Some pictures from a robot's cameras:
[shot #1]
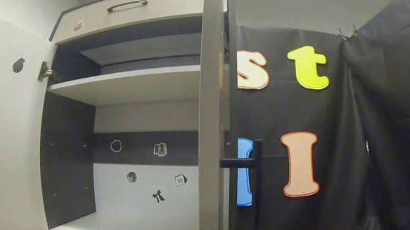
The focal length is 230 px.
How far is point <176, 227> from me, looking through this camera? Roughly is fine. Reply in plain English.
65 cm, roughly.
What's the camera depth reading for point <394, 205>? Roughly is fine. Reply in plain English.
About 56 cm from the camera.
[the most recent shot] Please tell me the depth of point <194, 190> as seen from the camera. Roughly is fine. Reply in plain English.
About 68 cm.
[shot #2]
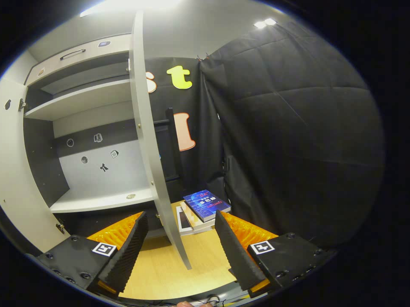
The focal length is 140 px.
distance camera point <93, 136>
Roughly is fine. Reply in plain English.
It's roughly 50 cm from the lens.
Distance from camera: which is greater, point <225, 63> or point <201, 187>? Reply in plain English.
Point <201, 187> is further away.
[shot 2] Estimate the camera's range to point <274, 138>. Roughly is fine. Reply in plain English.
Its depth is about 69 cm.
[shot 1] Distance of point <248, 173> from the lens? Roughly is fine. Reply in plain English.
Around 83 cm.
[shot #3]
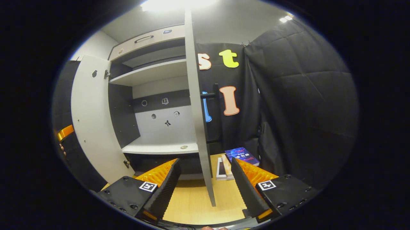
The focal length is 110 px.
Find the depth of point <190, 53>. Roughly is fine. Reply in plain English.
12 cm, roughly.
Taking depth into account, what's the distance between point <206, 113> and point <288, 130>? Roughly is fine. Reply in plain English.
~71 cm
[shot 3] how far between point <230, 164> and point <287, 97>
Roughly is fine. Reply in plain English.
Just about 68 cm.
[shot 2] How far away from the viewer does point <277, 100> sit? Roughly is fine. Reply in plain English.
Looks like 58 cm.
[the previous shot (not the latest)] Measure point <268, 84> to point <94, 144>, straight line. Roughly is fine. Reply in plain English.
Close to 96 cm.
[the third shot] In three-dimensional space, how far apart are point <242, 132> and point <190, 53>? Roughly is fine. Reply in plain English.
That's roughly 101 cm.
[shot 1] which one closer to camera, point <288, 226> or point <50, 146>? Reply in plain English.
point <50, 146>
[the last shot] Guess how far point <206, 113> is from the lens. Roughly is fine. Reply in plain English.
Its depth is about 89 cm.
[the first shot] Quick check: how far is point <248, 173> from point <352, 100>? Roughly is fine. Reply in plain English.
Best guess: 65 cm.
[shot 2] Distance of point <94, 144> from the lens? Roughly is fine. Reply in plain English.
Depth: 51 cm.
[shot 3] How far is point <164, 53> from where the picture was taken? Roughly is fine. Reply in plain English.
Roughly 48 cm.
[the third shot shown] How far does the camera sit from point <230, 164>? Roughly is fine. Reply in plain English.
It's roughly 62 cm from the lens.
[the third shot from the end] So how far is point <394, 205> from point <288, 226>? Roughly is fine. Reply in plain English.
That's roughly 47 cm.
